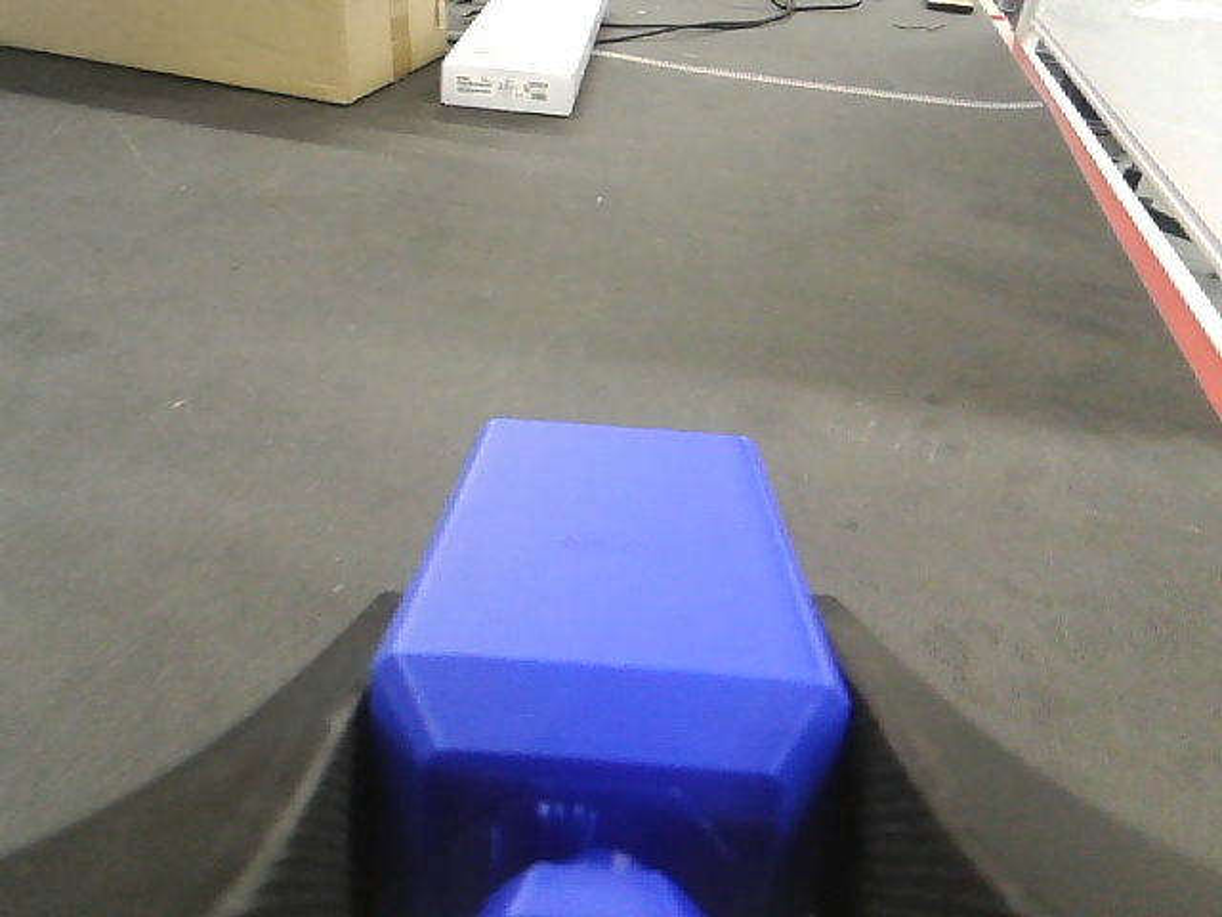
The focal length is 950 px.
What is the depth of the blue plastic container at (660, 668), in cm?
9.5
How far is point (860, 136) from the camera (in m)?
1.056
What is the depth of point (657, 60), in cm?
126.3
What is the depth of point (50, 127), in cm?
88.4
